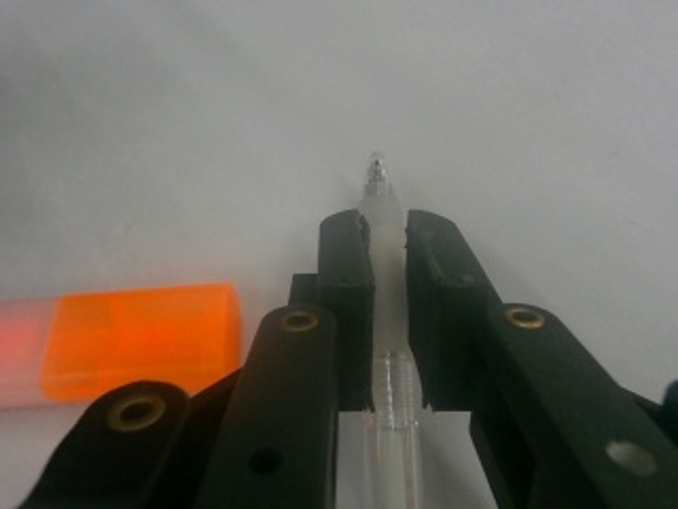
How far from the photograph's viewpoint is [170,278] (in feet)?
0.42

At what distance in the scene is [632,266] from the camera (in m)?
0.12

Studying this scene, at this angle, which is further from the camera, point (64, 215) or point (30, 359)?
point (64, 215)

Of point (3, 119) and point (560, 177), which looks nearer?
point (560, 177)

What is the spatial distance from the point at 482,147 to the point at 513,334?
91mm

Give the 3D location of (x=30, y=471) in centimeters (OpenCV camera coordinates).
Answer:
(-6.9, 4.9, 10.5)

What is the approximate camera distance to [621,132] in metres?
0.14

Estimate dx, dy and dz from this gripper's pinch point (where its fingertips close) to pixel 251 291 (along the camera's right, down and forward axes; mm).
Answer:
(-35, 3, 12)

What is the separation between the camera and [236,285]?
0.412 feet

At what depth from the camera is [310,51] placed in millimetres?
171

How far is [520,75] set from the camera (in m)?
0.16

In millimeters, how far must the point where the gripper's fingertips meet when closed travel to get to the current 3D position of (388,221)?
15

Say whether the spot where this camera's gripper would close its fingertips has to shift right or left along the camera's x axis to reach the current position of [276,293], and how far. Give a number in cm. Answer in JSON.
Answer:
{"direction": "left", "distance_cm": 2.8}

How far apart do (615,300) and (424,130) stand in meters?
0.07

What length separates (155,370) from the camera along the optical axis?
3.93 inches

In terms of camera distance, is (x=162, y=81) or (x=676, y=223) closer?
(x=676, y=223)

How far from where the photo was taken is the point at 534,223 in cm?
13.0

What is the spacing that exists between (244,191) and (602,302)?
4.12 inches

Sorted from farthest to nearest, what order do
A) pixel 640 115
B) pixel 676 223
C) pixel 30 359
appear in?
1. pixel 640 115
2. pixel 676 223
3. pixel 30 359

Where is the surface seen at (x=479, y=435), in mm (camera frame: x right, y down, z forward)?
(24, 30, 76)

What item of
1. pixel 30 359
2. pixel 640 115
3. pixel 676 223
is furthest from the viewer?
pixel 640 115

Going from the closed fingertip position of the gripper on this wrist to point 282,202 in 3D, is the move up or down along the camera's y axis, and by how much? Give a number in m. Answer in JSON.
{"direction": "up", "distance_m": 0.022}

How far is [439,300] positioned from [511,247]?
59 millimetres

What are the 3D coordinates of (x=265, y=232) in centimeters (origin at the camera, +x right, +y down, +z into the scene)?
(-2.1, -0.6, 13.3)

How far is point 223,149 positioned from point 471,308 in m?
0.10

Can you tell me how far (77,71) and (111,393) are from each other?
0.15 meters

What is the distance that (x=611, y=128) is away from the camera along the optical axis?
0.478 feet
